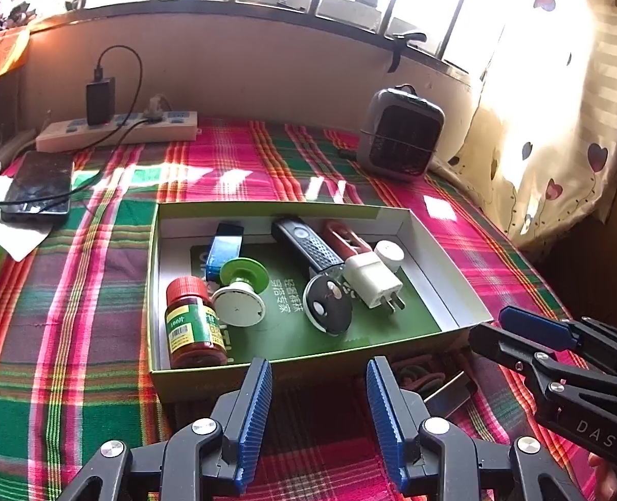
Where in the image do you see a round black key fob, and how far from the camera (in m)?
(328, 306), 0.206 m

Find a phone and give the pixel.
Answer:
[39, 188]

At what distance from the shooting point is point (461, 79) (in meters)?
0.57

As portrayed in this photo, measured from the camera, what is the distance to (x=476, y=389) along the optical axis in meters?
0.19

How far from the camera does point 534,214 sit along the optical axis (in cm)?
54.2

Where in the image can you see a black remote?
(307, 244)

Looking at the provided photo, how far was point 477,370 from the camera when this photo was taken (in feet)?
0.71

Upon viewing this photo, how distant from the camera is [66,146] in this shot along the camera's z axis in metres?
0.33

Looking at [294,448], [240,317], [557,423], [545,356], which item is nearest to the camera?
[557,423]

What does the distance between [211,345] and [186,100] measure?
49.3 cm

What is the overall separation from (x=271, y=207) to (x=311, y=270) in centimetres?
6.7

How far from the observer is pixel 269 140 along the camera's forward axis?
0.47 metres

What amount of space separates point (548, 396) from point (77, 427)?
0.765ft

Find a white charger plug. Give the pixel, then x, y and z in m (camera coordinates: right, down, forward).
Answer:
(371,281), at (0.048, 0.023, 0.234)

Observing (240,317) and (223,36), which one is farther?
(223,36)

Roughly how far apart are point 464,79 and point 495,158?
0.19m

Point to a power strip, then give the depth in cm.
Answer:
[118,129], 36.0 cm

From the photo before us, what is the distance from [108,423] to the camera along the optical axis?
12.7 cm

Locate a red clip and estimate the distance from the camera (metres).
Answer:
(343, 239), 0.285 metres

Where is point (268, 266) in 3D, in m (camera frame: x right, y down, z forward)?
(-0.032, 0.013, 0.248)

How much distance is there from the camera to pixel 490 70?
50.6cm

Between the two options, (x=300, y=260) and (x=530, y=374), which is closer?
(x=530, y=374)

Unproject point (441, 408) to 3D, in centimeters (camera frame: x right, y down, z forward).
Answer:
(8.8, 10.2, 17.4)
